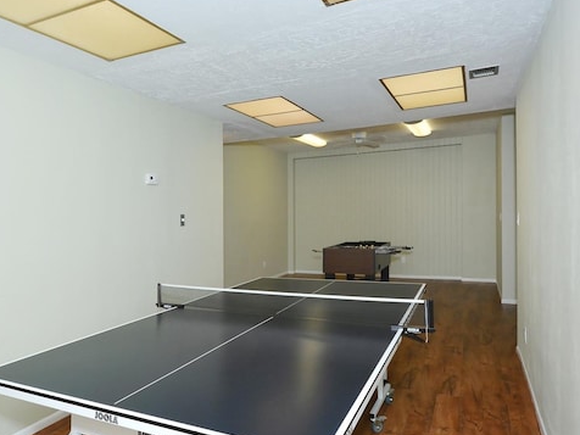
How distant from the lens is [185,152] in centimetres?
421

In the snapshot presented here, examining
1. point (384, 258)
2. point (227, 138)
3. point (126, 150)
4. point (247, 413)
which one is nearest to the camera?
point (247, 413)

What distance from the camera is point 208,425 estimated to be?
1.26 metres

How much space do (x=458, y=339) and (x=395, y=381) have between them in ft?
4.92

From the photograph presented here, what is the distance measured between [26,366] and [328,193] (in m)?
8.19

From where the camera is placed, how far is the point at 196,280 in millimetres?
4317

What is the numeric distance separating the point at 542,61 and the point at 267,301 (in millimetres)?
2252

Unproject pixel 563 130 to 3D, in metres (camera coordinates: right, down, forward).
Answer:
(1.23, -0.39, 2.07)

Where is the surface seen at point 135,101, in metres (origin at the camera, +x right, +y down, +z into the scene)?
(-1.29, -0.97, 3.58)

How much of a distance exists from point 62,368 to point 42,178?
1547 millimetres

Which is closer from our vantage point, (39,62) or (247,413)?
(247,413)

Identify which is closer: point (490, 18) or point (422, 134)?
point (490, 18)

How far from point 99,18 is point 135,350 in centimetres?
172

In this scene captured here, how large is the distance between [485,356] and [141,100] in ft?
12.7

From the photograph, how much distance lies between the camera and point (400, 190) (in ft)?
29.7

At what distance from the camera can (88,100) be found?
3129 millimetres

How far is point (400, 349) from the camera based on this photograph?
4471 mm

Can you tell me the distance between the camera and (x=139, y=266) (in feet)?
11.7

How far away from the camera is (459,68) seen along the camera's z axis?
3.31m

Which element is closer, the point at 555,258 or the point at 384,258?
the point at 555,258

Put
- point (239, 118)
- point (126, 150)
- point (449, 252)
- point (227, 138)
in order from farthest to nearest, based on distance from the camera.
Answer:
point (449, 252)
point (227, 138)
point (239, 118)
point (126, 150)

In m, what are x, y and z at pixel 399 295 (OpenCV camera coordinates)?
(0.84, 0.61, 3.42)

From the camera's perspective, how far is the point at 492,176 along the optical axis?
832cm
